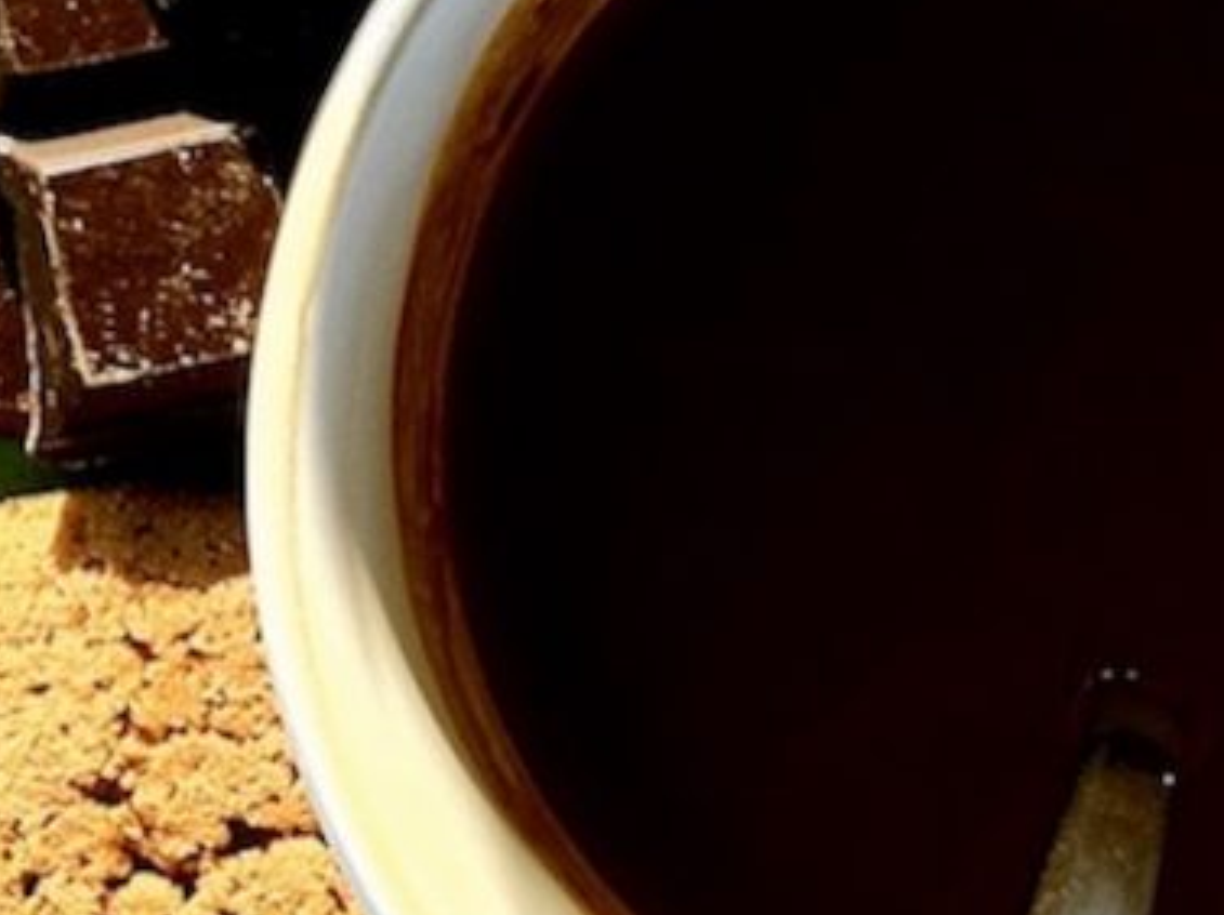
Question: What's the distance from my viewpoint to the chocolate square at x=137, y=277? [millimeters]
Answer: I'd say 300 mm.

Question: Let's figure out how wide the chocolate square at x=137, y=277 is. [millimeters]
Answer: About 20 mm, judging by the image.

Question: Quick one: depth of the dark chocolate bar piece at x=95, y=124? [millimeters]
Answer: The depth is 305 mm.

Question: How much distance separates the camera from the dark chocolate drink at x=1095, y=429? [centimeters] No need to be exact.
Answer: Around 26 cm.

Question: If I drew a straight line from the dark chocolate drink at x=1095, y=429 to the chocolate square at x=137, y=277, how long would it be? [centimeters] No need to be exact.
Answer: The distance is about 7 cm.

